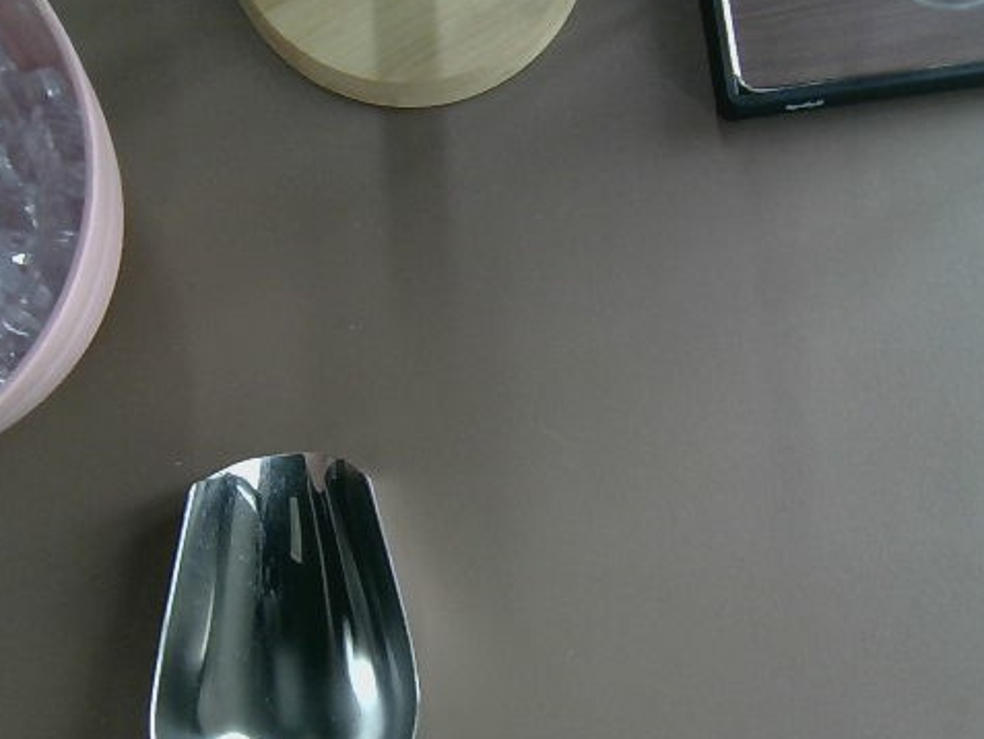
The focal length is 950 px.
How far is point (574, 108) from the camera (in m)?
0.401
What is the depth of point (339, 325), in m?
0.394
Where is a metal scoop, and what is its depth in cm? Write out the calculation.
Pixel: (291, 669)
Endpoints: (149, 716), (417, 716)
Span in the image = 417 − 149 = 268 px
True span ≈ 9.9 cm
Distance from the camera = focal length × true span / span in the image = 950 × 9.9 / 268 = 35.1 cm
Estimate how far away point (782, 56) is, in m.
0.397
